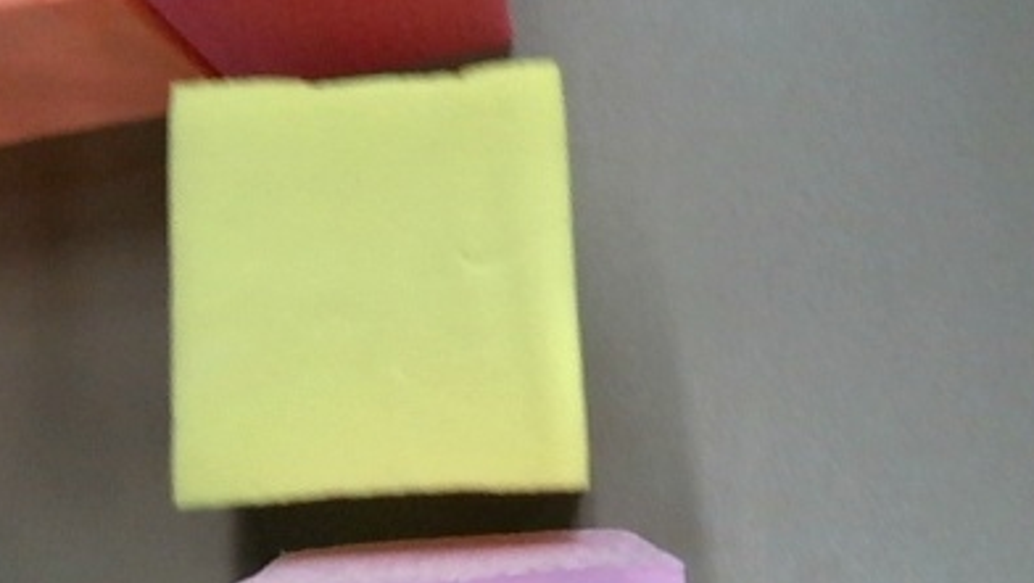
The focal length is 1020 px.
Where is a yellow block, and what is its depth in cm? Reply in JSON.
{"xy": [375, 288], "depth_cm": 14.8}
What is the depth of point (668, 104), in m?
0.209
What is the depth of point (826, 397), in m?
0.201
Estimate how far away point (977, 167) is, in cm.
20.5
